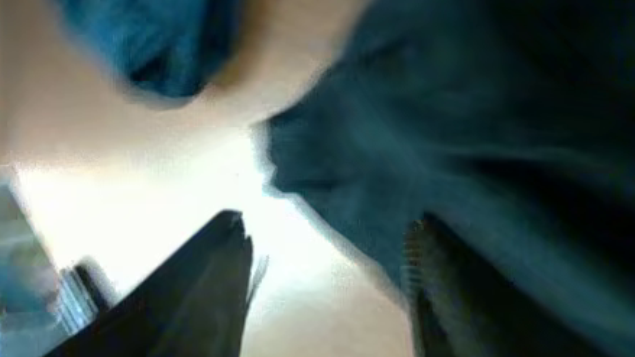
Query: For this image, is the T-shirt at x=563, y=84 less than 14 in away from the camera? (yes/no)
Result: Yes
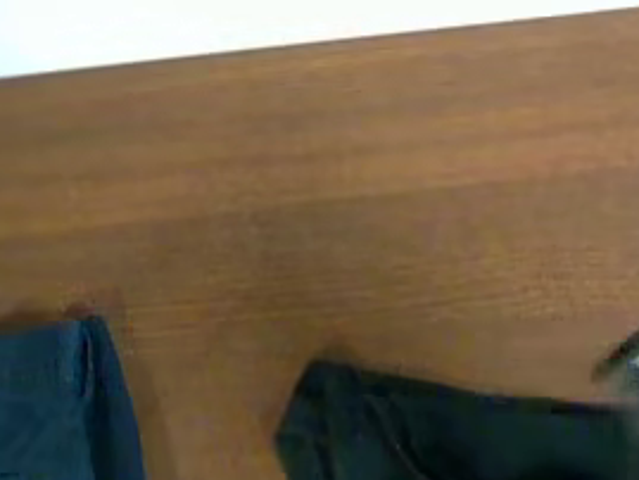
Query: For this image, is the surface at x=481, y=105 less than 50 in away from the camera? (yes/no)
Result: Yes
